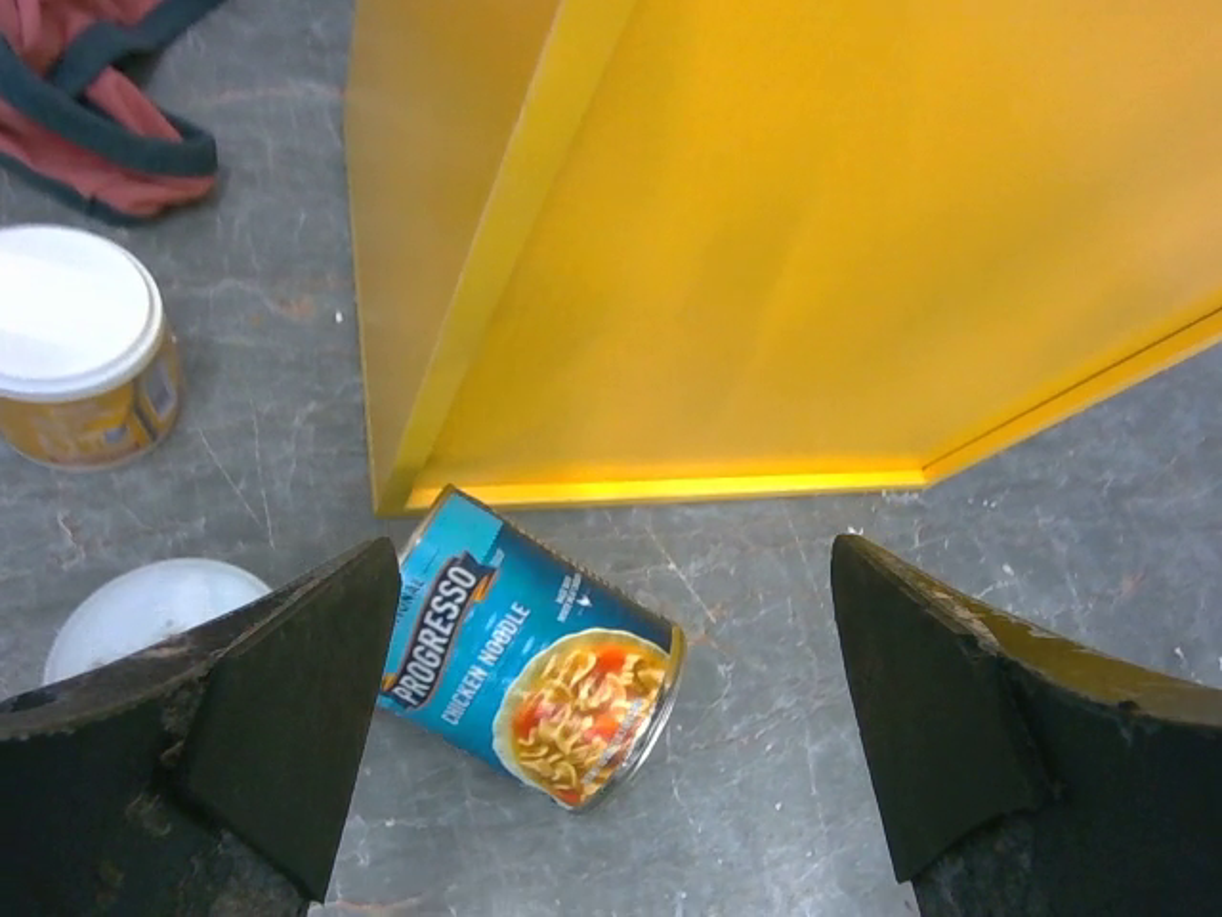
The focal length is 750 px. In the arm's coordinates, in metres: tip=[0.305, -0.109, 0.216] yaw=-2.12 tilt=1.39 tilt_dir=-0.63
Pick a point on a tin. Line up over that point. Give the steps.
Tin: pixel (520, 658)
Where the gripper would land: (462, 676)
Gap right in the image ≈ 0.017 m
Gap up in the image ≈ 0.006 m
Image right, in the arm's axes = (cos(yaw), sin(yaw)) = (cos(-2.12), sin(-2.12)) = (-0.522, -0.853)
Image up, in the arm's axes = (-sin(yaw), cos(yaw)) = (0.853, -0.522)
Move = gap right * image right + gap up * image up = 0.017 * (-0.522, -0.853) + 0.006 * (0.853, -0.522) = (-0.004, -0.018) m
Target = tip + move = (0.305, -0.109) + (-0.004, -0.018) = (0.301, -0.127) m
Length of the move = sqrt((-0.004)^2 + (-0.018)^2) = 0.018 m
Already lined up (within 0.02 m)? 0.018 < 0.02, so yes
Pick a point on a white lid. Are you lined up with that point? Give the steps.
White lid: pixel (83, 319)
Where the gripper would land: (462, 676)
Gap right in the image ≈ -0.142 m
Gap up in the image ≈ 0.107 m
Image right, in the arm's axes = (cos(yaw), sin(yaw)) = (cos(-2.12), sin(-2.12)) = (-0.522, -0.853)
Image up, in the arm's axes = (-sin(yaw), cos(yaw)) = (0.853, -0.522)
Move = gap right * image right + gap up * image up = -0.142 * (-0.522, -0.853) + 0.107 * (0.853, -0.522) = (0.165, 0.065) m
Target = tip + move = (0.305, -0.109) + (0.165, 0.065) = (0.470, -0.044) m
Length of the move = sqrt(0.165^2 + 0.065^2) = 0.177 m
Lined up (within 0.02 m)? 0.177 >= 0.02, so no
